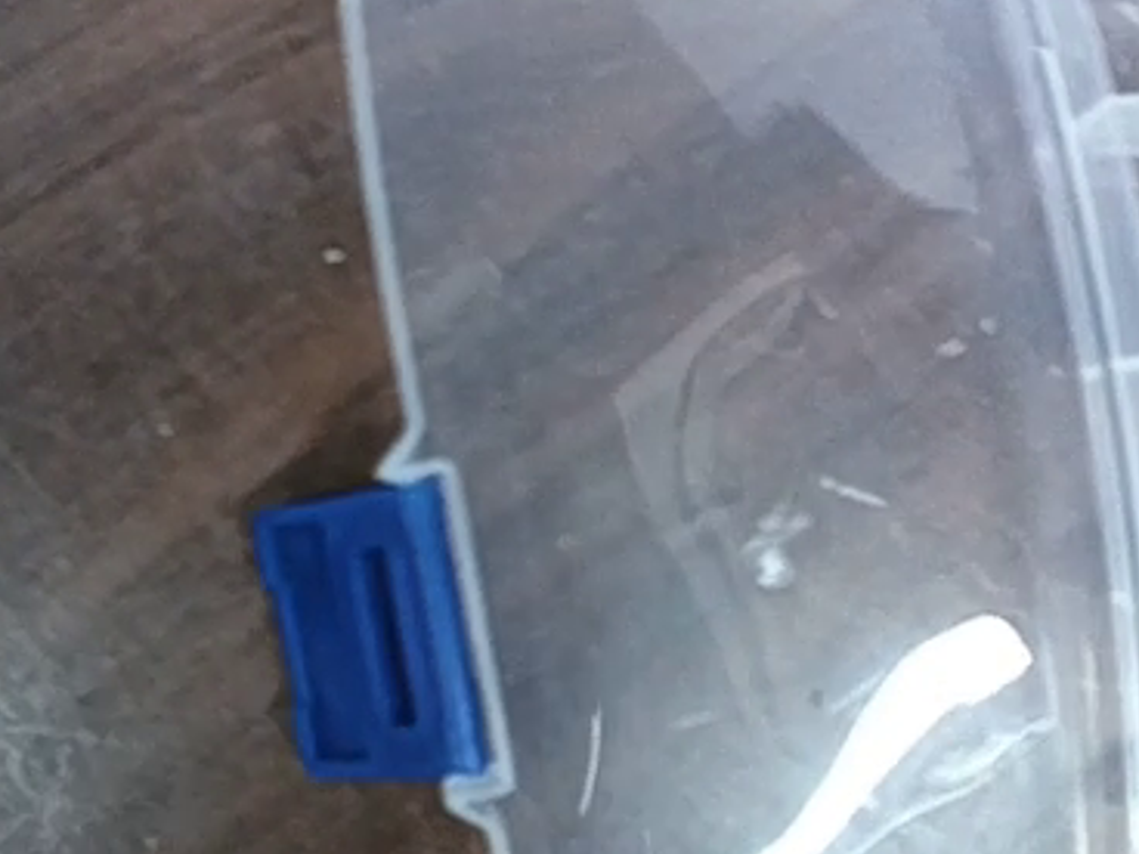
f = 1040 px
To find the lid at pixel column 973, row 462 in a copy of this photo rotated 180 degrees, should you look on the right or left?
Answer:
left
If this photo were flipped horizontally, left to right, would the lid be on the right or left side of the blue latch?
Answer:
left
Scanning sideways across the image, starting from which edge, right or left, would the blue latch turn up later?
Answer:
right
